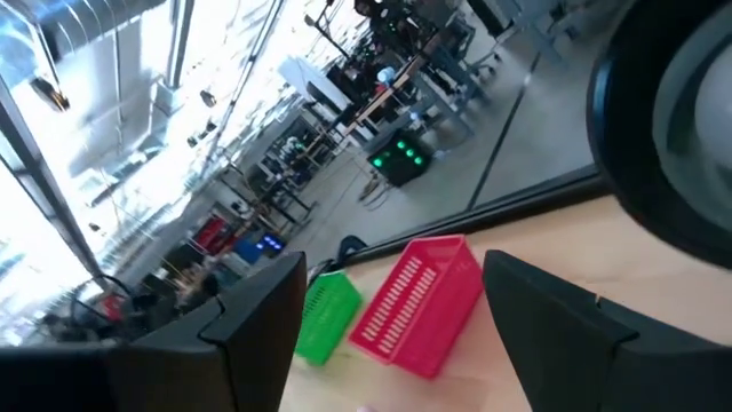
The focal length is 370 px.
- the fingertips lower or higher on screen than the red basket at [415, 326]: higher
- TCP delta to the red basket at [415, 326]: right by 3.7 cm, down by 17.5 cm and forward by 19.0 cm
